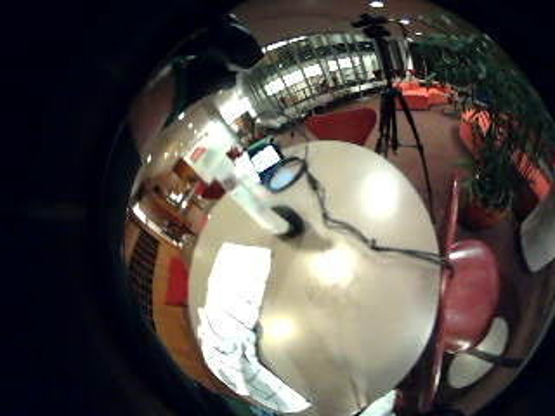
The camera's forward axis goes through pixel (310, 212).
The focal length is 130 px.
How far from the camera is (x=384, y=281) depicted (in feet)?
0.51

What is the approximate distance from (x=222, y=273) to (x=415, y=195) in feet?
1.59

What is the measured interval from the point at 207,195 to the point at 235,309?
4.952ft

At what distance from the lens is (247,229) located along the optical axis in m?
0.36

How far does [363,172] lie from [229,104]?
4.99m

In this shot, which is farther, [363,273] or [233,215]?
[233,215]

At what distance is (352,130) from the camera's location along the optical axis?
709mm

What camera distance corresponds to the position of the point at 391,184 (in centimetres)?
22.8

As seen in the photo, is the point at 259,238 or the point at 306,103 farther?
the point at 306,103

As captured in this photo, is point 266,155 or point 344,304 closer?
point 344,304

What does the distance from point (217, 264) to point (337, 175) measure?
0.43 meters

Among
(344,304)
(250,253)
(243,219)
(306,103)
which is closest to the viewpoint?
(344,304)

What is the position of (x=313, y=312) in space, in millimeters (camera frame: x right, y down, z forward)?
(4, 159, 175)

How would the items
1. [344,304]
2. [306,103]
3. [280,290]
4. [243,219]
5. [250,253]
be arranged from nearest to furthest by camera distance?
[344,304] → [280,290] → [250,253] → [243,219] → [306,103]

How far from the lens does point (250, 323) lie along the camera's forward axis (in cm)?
19.6

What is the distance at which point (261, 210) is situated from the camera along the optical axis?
0.20 m

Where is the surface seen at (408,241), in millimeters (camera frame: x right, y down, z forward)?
(144, 43, 162)

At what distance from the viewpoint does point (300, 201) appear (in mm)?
322

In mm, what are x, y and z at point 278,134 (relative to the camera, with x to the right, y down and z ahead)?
(-805, -1966, 2927)

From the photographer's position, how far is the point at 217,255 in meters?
0.36

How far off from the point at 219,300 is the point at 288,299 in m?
0.22

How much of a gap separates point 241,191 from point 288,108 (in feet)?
12.68

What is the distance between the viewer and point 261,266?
0.861 ft
